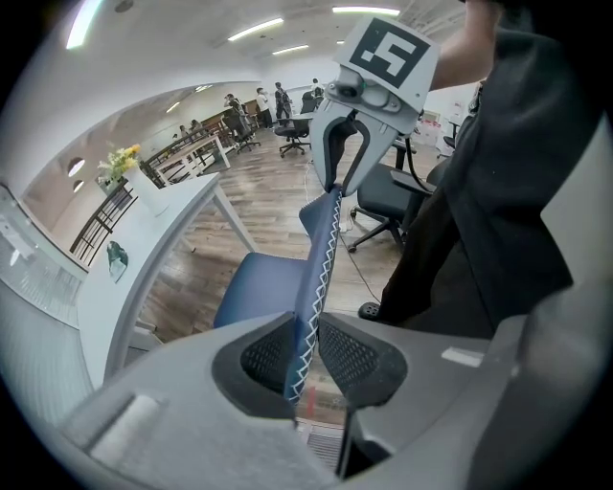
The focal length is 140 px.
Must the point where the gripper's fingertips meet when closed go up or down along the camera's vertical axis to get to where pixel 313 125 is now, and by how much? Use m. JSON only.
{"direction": "up", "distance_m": 0.198}

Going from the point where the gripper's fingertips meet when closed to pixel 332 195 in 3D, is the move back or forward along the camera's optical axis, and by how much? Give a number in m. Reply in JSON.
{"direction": "forward", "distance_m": 0.065}

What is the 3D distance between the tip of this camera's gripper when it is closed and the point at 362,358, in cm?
5.9

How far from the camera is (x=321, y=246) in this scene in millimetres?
130

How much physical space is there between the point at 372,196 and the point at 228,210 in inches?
31.37

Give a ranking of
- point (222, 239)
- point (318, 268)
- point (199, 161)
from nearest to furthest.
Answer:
point (318, 268) → point (222, 239) → point (199, 161)

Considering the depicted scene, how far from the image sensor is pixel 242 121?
2666 millimetres

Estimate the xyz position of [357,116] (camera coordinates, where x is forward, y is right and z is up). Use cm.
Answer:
(12.5, 5.8, 14.1)

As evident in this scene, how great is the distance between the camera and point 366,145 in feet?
0.462

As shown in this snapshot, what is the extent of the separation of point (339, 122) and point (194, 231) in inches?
81.47

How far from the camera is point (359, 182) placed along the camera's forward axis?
0.163m

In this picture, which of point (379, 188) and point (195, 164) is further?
point (195, 164)

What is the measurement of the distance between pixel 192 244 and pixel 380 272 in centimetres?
194.6

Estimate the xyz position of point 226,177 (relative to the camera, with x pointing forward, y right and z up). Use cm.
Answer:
(244.3, -153.2, 126.7)

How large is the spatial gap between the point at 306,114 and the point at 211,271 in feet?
7.742

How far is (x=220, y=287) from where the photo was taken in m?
1.092

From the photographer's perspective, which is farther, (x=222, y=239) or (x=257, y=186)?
(x=257, y=186)

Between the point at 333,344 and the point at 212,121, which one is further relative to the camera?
the point at 212,121

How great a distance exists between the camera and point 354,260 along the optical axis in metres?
1.065

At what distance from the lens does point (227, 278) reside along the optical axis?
1.133 meters

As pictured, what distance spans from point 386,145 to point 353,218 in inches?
48.99

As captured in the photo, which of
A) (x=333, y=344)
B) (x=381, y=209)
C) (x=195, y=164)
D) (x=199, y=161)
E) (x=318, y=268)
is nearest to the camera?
(x=333, y=344)

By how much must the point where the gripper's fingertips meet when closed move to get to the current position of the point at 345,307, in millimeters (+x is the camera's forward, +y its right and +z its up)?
(772, 250, -373)

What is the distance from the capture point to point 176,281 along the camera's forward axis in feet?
3.853

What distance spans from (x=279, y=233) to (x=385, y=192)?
0.963 m

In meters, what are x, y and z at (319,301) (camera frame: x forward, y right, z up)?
(0.110, 0.011, -0.047)

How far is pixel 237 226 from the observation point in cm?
80.4
